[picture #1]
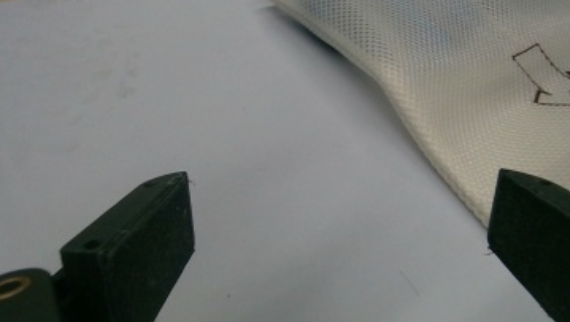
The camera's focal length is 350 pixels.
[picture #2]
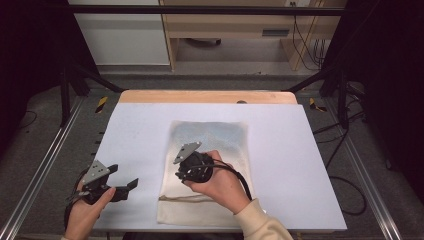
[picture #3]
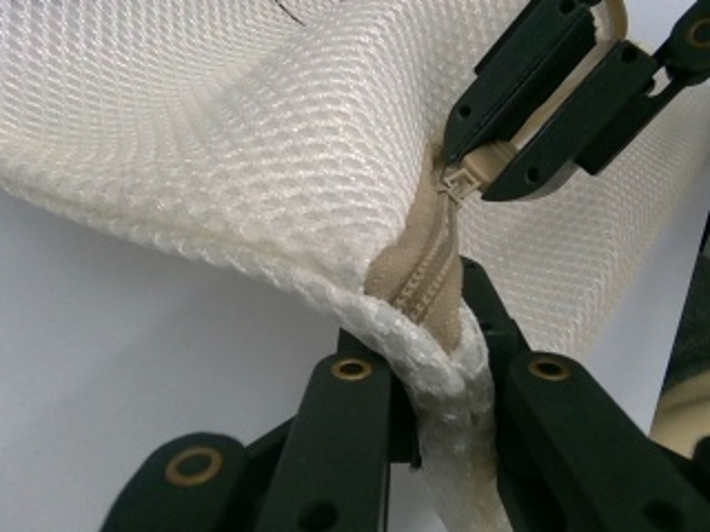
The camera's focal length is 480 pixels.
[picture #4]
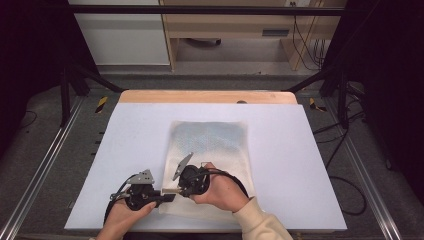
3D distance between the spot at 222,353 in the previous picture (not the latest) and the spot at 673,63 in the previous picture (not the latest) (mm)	116
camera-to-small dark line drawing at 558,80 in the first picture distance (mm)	239
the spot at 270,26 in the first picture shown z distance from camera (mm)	294
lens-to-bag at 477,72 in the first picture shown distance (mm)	232
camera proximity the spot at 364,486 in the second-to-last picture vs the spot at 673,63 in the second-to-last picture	spot at 364,486 in the second-to-last picture
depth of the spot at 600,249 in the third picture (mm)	160
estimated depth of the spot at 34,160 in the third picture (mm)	89
